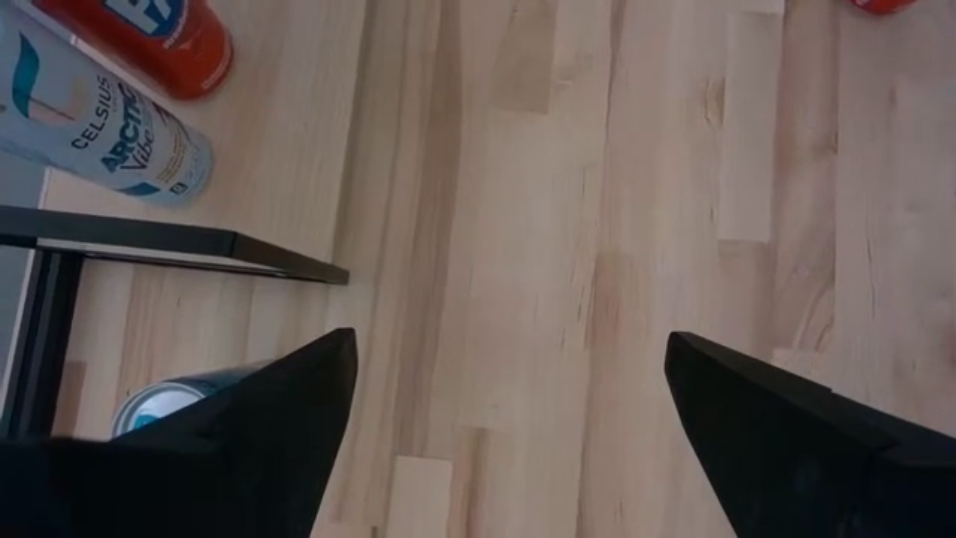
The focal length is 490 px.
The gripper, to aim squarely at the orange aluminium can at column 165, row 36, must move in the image up.
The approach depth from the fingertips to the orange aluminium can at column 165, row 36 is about 200 millimeters.
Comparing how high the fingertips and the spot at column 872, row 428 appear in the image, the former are higher.
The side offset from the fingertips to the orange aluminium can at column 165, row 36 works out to 188 millimeters left.
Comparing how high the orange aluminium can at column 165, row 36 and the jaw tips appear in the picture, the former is higher.
